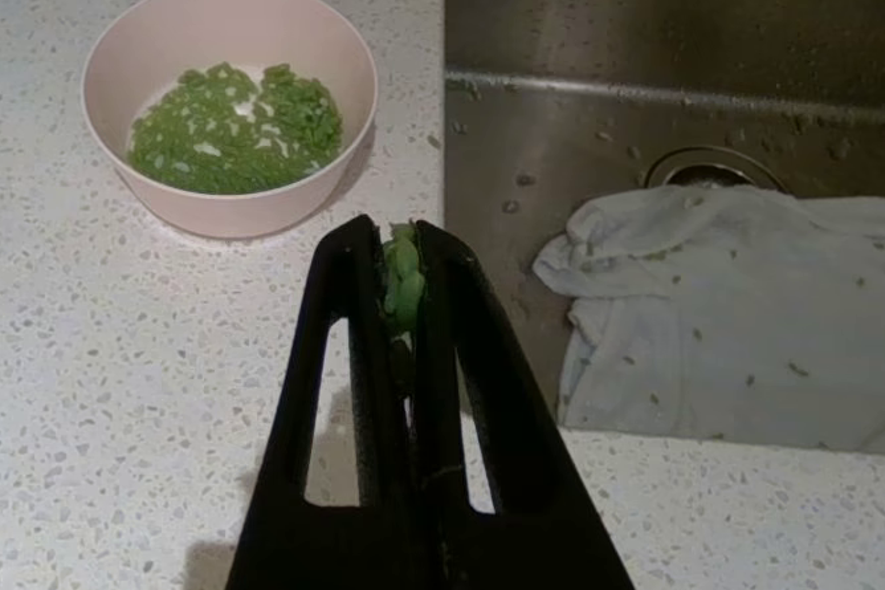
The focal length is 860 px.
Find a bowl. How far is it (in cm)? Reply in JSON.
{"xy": [248, 23], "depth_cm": 37.8}
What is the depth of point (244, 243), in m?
0.347
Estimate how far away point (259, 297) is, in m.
0.334
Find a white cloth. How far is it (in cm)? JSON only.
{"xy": [795, 321], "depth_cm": 55.3}
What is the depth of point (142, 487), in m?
0.294
